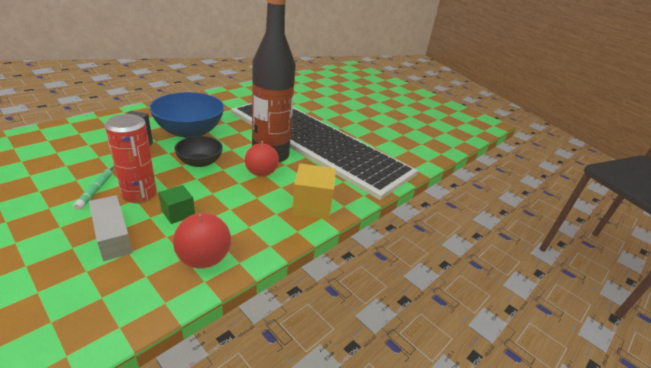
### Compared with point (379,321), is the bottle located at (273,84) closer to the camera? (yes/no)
yes

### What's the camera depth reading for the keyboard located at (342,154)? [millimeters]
approx. 776 mm

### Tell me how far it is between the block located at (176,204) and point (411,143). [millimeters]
approx. 542 mm

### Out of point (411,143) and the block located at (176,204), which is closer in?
the block located at (176,204)

